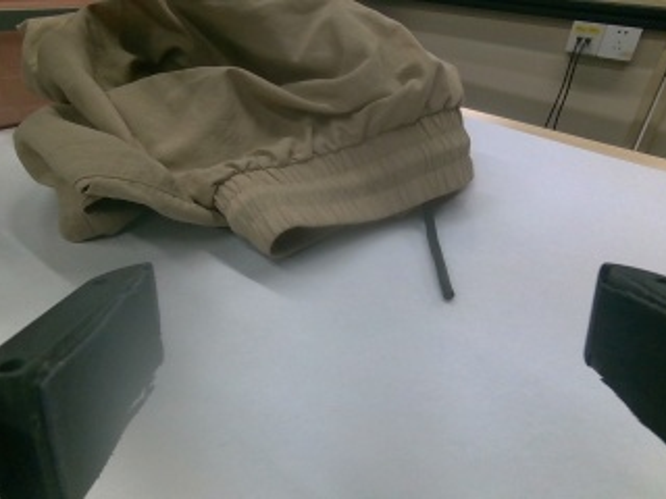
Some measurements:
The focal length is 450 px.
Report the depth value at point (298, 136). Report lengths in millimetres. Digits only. 263
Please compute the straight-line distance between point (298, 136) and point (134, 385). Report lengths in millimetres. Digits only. 205
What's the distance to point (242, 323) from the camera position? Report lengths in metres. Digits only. 0.201
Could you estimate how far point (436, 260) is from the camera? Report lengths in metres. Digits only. 0.241
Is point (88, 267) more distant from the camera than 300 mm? no
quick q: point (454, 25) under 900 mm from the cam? no
